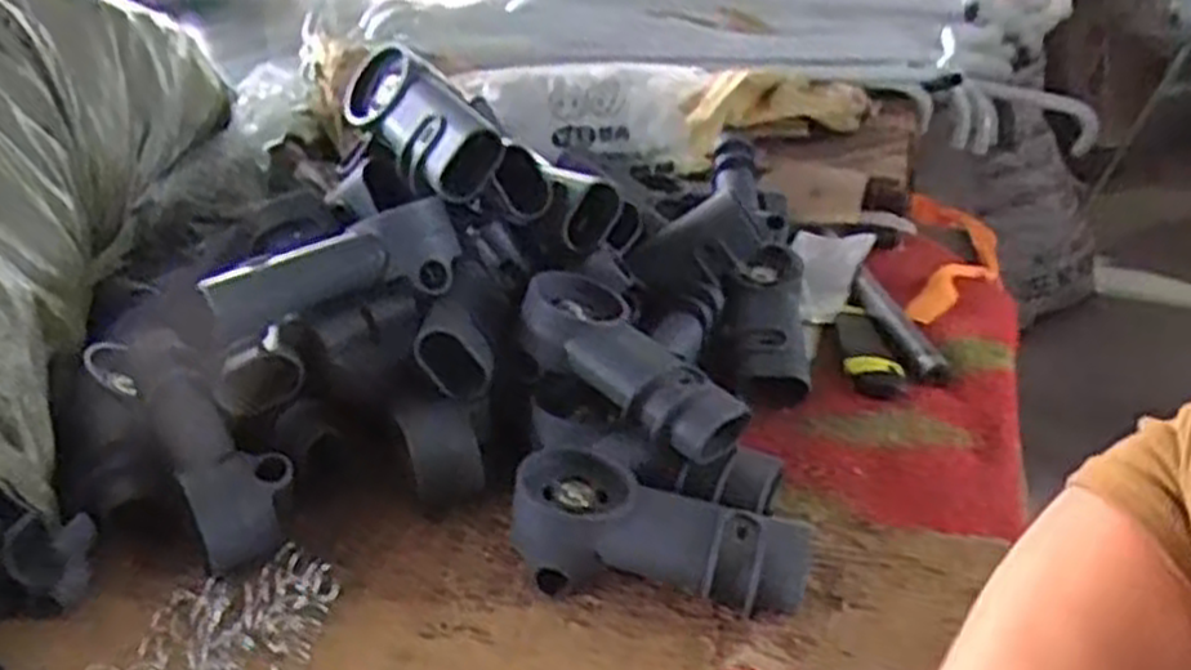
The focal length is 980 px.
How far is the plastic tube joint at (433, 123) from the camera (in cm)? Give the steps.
Edge pixels: (360, 67), (485, 187)
Real size ≈ 12.0 cm
Size in the image = √((485 − 360)² + (187 − 67)²) = 173 px
Distance = focal length × real size / size in the image = 980 × 12.0 / 173 = 68.0 cm
